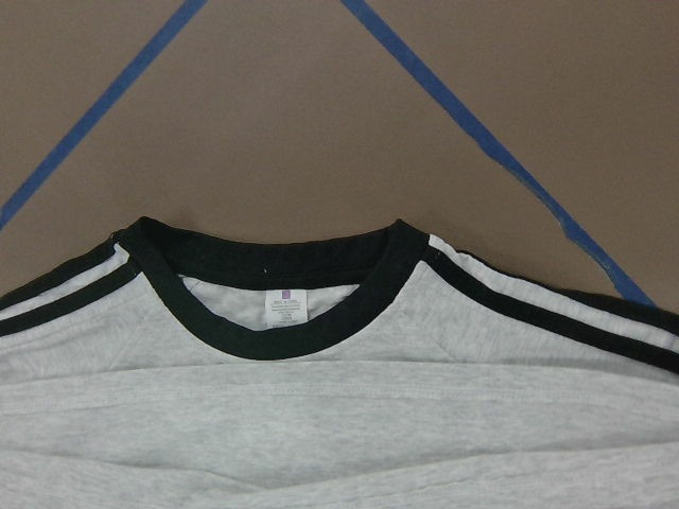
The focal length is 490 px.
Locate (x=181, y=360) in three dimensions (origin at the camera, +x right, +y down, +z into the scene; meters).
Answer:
(-0.100, 0.068, 0.310)

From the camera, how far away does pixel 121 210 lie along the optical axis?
0.312 m

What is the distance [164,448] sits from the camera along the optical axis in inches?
12.32

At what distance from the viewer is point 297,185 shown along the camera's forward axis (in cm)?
29.8

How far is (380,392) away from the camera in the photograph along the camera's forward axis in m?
0.289

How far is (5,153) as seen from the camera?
12.53 inches

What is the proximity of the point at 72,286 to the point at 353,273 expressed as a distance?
0.602ft

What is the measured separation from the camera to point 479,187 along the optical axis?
0.285 meters

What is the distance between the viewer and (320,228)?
298 millimetres

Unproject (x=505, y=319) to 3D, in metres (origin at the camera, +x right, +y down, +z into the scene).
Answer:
(0.095, 0.038, 0.282)

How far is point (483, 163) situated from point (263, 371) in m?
0.181

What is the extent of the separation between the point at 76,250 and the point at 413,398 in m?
0.232

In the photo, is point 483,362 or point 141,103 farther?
point 141,103

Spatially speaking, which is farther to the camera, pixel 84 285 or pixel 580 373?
pixel 84 285

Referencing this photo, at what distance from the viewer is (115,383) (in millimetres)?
317

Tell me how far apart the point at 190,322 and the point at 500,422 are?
19.4cm

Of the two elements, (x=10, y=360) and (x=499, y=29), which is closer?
(x=499, y=29)

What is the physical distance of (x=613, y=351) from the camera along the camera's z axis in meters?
0.275

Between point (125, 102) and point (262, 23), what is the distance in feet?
0.324

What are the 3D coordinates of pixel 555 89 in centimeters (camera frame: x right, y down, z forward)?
(12.1, -9.2, 27.7)

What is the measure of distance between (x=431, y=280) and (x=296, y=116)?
0.417ft
